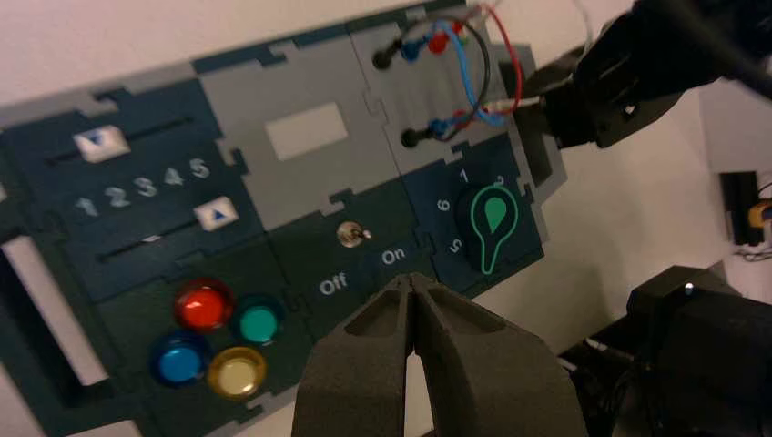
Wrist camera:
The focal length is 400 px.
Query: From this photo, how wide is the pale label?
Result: about 26 millimetres
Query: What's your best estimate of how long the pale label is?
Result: about 48 millimetres
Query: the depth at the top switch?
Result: about 265 millimetres
